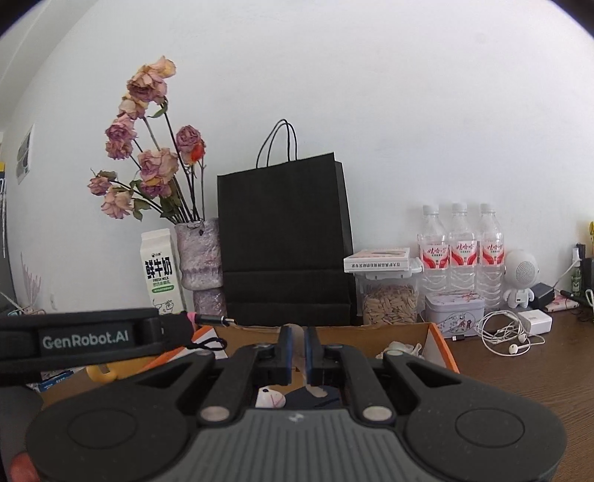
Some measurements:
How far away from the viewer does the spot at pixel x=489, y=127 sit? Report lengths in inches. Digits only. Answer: 17.0
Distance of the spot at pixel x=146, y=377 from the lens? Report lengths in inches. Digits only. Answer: 2.7
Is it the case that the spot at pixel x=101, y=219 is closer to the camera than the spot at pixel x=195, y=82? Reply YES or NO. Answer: NO
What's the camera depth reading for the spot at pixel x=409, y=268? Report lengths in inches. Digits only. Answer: 16.3
